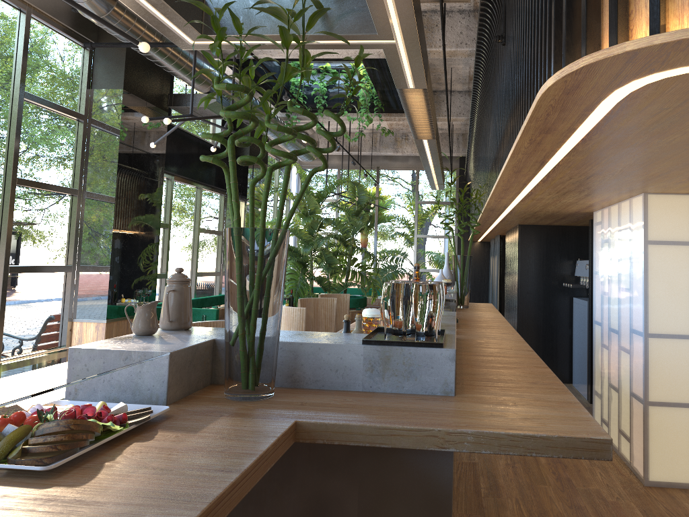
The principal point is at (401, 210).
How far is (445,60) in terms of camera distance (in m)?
5.34

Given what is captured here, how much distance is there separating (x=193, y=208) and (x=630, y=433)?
7.15 metres

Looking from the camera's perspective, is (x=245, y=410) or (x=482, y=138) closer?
(x=245, y=410)

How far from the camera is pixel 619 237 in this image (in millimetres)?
4887

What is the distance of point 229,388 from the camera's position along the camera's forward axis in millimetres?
1795

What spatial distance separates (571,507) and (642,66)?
3.06m

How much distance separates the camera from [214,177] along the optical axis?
9.76 meters

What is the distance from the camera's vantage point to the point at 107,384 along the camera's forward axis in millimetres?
1732

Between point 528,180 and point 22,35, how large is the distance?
4895 mm

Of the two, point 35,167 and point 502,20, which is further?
point 35,167

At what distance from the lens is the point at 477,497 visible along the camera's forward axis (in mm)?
3818

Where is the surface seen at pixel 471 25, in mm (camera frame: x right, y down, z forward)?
(813, -2158, 6981)

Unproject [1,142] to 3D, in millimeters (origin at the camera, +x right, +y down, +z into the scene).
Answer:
(-3611, -615, 5384)

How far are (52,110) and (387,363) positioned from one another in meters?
5.57

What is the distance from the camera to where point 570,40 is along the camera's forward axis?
180 cm

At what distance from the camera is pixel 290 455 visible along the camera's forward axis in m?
1.98

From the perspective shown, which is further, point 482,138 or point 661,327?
point 482,138

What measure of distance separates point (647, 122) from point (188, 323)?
1879 mm

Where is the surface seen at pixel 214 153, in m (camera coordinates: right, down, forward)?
(-3.04, -0.93, 9.74)

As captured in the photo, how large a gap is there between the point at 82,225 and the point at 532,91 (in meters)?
5.69

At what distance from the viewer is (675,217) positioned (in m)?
4.24

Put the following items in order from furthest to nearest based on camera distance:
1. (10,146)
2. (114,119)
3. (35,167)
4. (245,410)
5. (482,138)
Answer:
(482,138)
(114,119)
(35,167)
(10,146)
(245,410)

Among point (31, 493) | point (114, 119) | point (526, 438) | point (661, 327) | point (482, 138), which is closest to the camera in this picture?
point (31, 493)
